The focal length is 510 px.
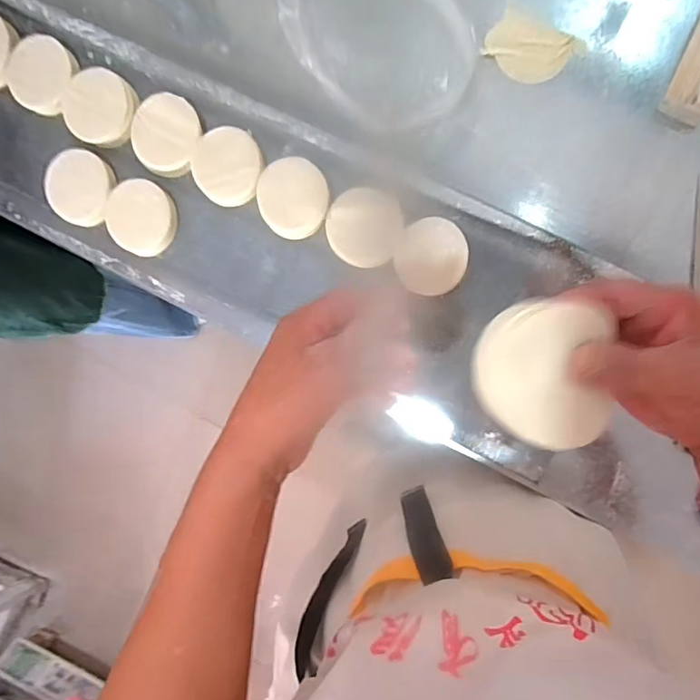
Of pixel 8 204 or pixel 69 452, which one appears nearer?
pixel 8 204

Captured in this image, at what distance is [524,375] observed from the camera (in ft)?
0.898

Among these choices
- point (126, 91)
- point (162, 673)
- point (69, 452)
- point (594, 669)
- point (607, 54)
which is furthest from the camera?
point (69, 452)

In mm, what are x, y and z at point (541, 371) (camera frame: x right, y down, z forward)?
(109, 13, 273)

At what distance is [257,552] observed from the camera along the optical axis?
0.337 meters

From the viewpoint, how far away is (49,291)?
110.7cm

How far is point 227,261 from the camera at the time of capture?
682 millimetres

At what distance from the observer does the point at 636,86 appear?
588 millimetres

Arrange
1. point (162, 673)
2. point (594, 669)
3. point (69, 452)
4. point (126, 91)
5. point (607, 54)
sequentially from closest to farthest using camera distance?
point (594, 669) → point (162, 673) → point (607, 54) → point (126, 91) → point (69, 452)

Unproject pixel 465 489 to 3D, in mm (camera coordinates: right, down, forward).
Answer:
(151, 181, 615)

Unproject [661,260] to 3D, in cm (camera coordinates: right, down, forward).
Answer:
(36.8, -10.1, 57.0)

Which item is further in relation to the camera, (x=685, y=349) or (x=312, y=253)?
(x=312, y=253)

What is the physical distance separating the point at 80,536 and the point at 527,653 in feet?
6.626

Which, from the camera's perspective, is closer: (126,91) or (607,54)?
(607,54)

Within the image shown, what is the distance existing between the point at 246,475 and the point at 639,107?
603 millimetres

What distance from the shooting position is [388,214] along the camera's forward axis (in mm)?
605

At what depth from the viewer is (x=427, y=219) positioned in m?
0.597

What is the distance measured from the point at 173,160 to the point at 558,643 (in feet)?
2.185

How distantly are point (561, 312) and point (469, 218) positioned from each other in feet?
1.208

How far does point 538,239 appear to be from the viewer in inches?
23.51

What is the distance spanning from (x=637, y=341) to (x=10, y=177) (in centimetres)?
80.1

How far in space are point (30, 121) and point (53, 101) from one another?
0.044 meters

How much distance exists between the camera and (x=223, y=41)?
2.373 ft
